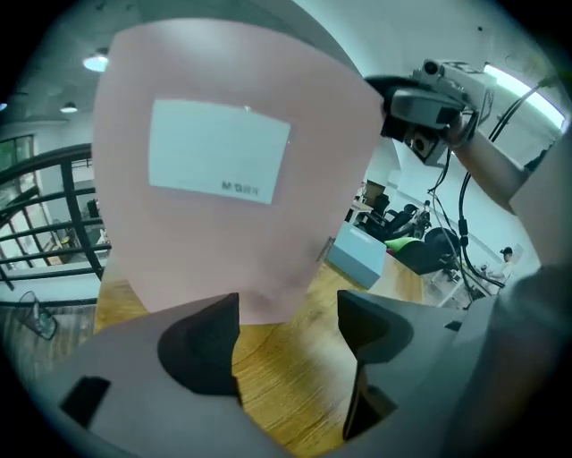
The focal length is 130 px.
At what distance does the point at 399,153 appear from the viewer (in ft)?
8.47

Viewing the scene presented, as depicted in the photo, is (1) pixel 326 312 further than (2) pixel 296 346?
Yes

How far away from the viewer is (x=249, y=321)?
0.605 ft

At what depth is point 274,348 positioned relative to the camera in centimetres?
16.8

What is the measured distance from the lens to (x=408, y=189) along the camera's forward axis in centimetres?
356.6

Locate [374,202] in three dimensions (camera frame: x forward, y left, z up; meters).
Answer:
(4.366, -3.193, 0.899)

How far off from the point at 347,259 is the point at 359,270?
4.7 cm

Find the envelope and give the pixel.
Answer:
[214,126]

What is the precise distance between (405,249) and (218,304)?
1.04 meters

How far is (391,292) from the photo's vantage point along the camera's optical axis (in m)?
0.35

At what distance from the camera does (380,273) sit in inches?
12.61

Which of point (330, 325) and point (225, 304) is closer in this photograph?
point (225, 304)

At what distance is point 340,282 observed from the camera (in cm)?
34.1

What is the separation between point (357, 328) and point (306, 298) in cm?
21.9

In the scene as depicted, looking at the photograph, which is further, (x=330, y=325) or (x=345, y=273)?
(x=345, y=273)

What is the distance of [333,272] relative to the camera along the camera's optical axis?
37.0cm

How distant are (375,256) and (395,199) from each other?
5131 millimetres

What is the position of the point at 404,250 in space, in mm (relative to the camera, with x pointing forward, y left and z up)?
(715, -768, -149)
